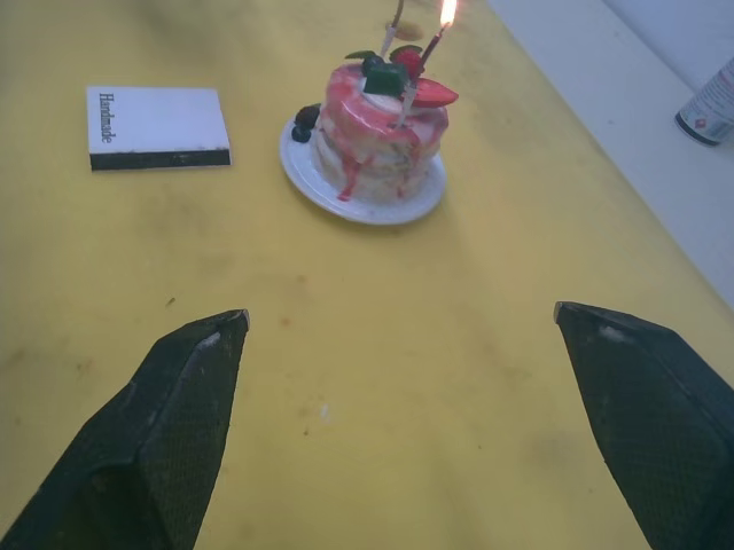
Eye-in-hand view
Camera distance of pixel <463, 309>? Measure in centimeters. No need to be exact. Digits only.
26
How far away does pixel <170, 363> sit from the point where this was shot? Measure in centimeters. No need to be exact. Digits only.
7
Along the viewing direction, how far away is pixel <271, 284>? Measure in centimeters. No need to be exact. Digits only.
24
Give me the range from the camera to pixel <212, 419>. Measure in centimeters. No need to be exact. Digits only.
8
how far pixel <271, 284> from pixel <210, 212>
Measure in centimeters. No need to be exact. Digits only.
6
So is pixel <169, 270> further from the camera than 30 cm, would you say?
No.
